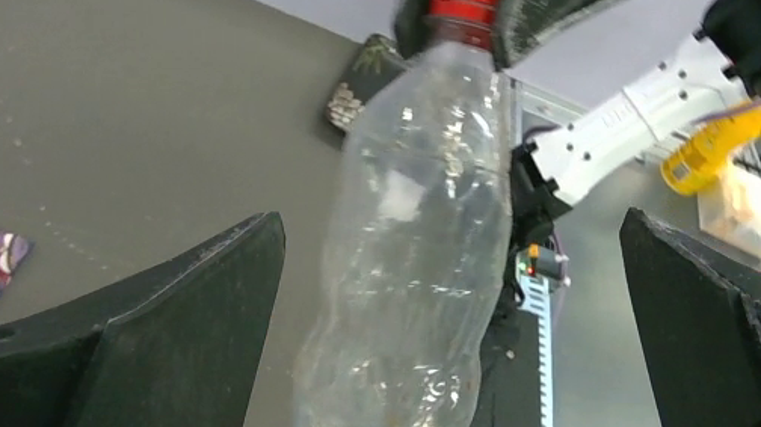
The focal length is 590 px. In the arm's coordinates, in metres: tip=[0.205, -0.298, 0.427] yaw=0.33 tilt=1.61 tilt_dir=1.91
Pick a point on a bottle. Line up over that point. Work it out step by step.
Bottle: at (415, 248)
Going straight down, the gripper lands at: (417, 272)
Gap right in the picture: about -0.002 m
Gap up in the picture: about 0.005 m
Picture right, in the arm's axes = (cos(yaw), sin(yaw)) = (cos(0.33), sin(0.33)) = (0.946, 0.324)
Picture up, in the arm's axes = (-sin(yaw), cos(yaw)) = (-0.324, 0.946)
Move = gap right * picture right + gap up * picture up = -0.002 * (0.946, 0.324) + 0.005 * (-0.324, 0.946) = (-0.004, 0.004) m
Target = tip + move = (0.205, -0.298) + (-0.004, 0.004) = (0.201, -0.294) m
Distance to move = sqrt((-0.004)^2 + 0.004^2) = 0.006 m
Lined up before the move (within 0.02 m)? 0.006 < 0.02, so yes
